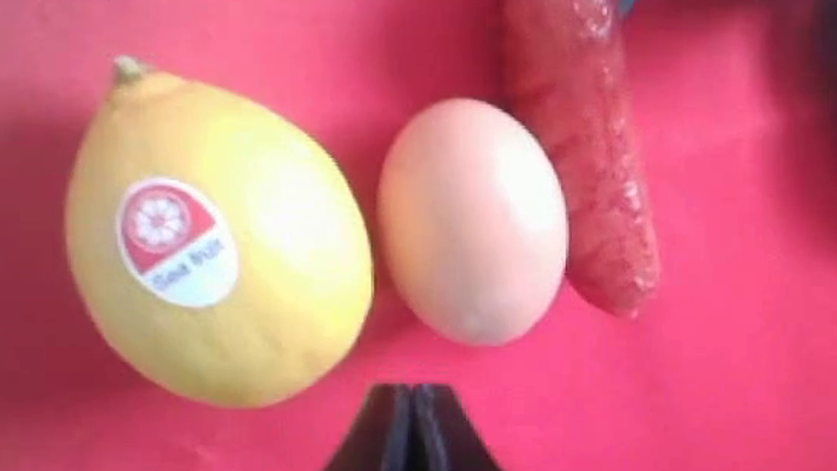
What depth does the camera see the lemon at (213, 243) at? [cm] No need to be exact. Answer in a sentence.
The camera is separated from the lemon at (213, 243) by 12cm.
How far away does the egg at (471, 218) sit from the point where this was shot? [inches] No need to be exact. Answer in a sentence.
The distance between the lens and the egg at (471, 218) is 6in.
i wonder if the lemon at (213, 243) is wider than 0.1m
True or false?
False
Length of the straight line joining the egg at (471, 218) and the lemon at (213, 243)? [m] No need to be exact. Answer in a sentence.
From the egg at (471, 218) to the lemon at (213, 243) it is 0.05m.
